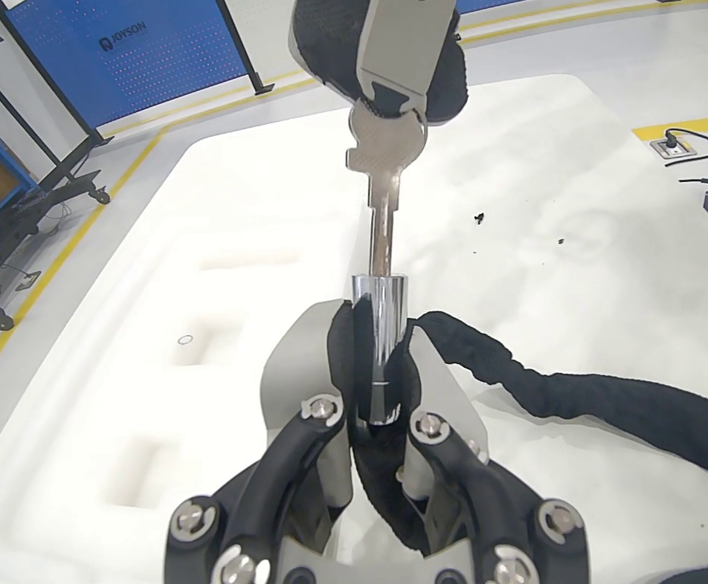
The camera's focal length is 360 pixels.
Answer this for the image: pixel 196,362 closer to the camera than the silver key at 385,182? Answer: No.
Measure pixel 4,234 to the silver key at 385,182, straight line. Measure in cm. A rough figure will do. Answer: 270 cm.
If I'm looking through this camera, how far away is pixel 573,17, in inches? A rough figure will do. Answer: 95 in.
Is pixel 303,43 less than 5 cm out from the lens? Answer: No.
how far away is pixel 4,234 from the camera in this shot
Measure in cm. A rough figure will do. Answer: 199 cm.
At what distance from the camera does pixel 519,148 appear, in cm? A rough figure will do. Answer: 40 cm.
